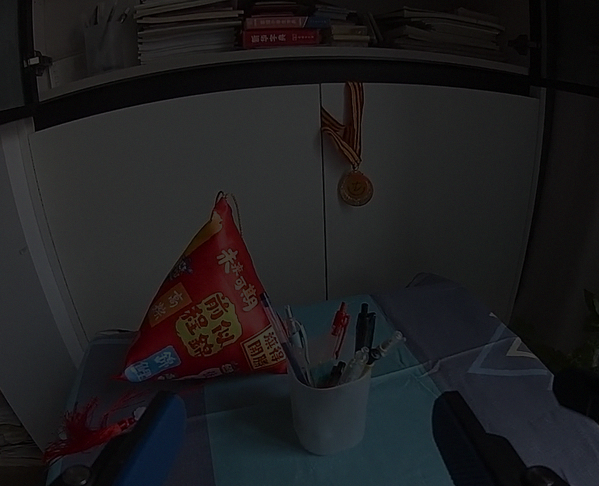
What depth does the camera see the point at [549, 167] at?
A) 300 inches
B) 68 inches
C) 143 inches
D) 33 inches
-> D
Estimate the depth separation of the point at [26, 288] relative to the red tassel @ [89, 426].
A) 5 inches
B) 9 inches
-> B
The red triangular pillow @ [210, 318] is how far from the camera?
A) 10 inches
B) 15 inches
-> B
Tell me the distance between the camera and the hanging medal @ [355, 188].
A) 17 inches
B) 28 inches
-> B
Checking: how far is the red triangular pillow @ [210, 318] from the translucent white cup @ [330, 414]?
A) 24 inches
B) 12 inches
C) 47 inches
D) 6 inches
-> D
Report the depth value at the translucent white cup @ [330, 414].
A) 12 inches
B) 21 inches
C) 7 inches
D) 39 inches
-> A
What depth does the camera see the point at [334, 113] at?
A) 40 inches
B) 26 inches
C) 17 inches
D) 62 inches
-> B
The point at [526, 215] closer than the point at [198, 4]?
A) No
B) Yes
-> A
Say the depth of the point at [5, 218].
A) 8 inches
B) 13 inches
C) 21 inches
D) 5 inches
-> C
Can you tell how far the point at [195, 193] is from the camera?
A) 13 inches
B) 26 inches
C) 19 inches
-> B
